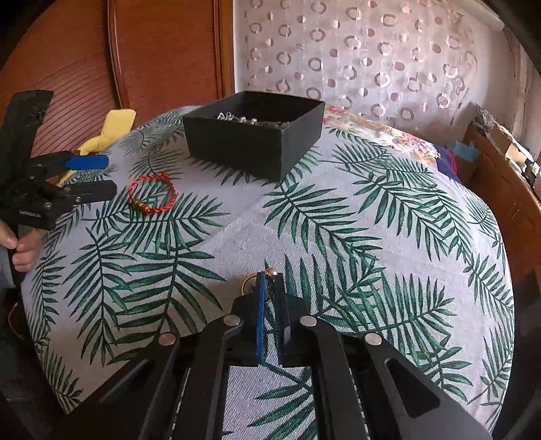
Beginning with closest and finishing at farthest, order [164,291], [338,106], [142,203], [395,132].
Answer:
[164,291], [142,203], [395,132], [338,106]

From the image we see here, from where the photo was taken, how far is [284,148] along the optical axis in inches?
6.82

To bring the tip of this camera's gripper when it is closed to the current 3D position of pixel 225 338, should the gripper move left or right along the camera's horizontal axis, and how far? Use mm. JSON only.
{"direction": "left", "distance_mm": 17}

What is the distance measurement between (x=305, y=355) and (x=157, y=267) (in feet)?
0.407

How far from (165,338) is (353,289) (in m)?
0.116

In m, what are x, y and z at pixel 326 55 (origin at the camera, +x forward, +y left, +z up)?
(1.364, -0.520, 1.587)

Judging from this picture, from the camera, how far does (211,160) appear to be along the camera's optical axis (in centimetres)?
22.5

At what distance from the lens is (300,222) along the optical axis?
0.166m

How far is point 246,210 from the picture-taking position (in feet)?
0.578

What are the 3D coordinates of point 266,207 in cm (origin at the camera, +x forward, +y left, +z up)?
(17.9, 0.3, 1.8)

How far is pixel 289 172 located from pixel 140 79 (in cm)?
96.7

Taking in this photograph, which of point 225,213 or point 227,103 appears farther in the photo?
point 227,103

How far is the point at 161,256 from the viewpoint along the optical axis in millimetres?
146

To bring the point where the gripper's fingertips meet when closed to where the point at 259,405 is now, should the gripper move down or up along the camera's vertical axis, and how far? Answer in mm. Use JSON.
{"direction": "down", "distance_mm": 60}

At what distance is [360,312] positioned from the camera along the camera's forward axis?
11.8 centimetres

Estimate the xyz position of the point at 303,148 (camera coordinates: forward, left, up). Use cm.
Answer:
(21.9, -3.8, 8.9)

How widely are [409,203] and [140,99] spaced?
106.8 cm

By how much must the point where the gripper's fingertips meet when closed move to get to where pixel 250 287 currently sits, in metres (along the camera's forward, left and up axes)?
(0.002, 0.014, -0.002)

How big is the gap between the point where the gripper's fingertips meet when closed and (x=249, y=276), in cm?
1.7

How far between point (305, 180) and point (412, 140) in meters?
1.230

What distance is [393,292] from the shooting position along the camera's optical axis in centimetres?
12.5

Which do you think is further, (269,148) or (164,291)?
(269,148)

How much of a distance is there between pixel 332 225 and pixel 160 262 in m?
0.139

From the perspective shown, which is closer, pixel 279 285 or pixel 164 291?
pixel 279 285

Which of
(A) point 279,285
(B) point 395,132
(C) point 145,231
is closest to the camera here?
(A) point 279,285

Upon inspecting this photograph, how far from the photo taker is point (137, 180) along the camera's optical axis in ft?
0.697

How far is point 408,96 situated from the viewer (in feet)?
4.220
